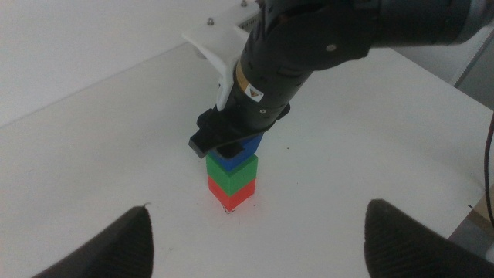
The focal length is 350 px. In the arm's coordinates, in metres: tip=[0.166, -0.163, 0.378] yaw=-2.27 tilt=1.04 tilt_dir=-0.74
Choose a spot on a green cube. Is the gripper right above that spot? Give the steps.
Green cube: pixel (234, 180)
Spot straight below the gripper: below the picture
Gap right in the picture ≈ -0.010 m
Gap up in the picture ≈ 0.185 m
Picture right, in the arm's axes = (cos(yaw), sin(yaw)) = (cos(-2.27), sin(-2.27)) = (-0.644, -0.765)
Picture up, in the arm's axes = (-sin(yaw), cos(yaw)) = (0.765, -0.644)
Move = gap right · picture right + gap up · picture up = -0.010 · (-0.644, -0.765) + 0.185 · (0.765, -0.644) = (0.148, -0.111) m
Goal = tip + move = (0.166, -0.163) + (0.148, -0.111) = (0.314, -0.274) m
Length of the move = √(0.148² + (-0.111)²) = 0.185 m
Lined up (within 0.02 m)? 0.185 ≥ 0.02, so no
